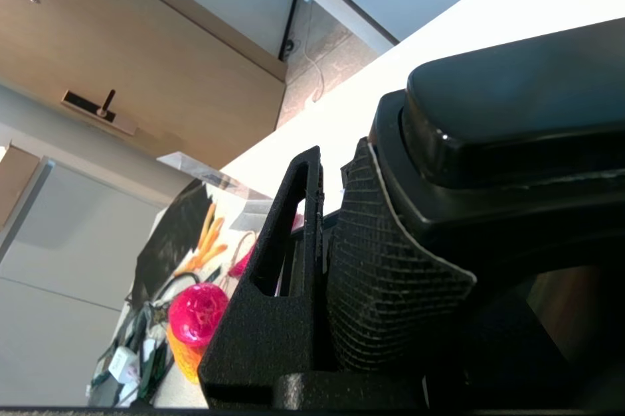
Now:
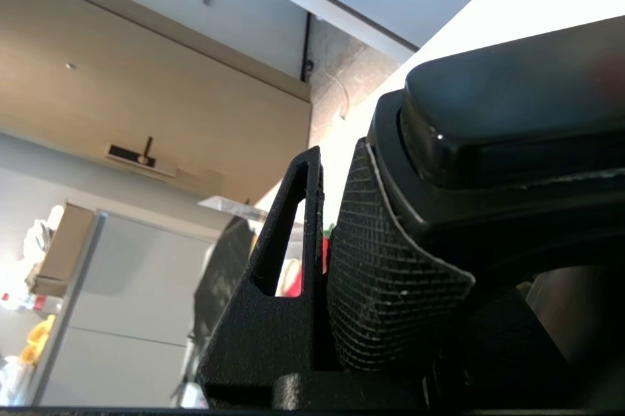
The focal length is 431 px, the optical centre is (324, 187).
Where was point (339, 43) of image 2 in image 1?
[323, 27]
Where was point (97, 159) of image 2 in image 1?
[51, 104]
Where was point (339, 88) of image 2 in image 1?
[316, 73]
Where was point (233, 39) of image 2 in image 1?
[215, 4]
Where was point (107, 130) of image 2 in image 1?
[68, 76]
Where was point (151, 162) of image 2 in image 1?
[110, 116]
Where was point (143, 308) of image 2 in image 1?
[80, 266]
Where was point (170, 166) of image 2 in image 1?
[130, 124]
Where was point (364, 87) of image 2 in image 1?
[341, 76]
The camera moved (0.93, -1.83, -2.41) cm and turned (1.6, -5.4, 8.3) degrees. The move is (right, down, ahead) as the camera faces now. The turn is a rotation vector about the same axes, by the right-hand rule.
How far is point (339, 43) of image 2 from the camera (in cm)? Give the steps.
Match in image 1: (323, 27)
Lens distortion: small
Without the rotation = (323, 27) rotated by (-1.6, 5.4, -8.3) degrees = (341, 39)
Disparity in y = 39 - 43 = -4 px, too small to triangulate
Estimated depth ≈ 310.8 cm
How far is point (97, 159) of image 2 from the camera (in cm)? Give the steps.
Match in image 1: (51, 104)
Lens distortion: small
Without the rotation = (51, 104) rotated by (-1.6, 5.4, -8.3) degrees = (98, 156)
Disparity in y = 156 - 159 = -3 px, too small to triangulate
Estimated depth ≈ 221.2 cm
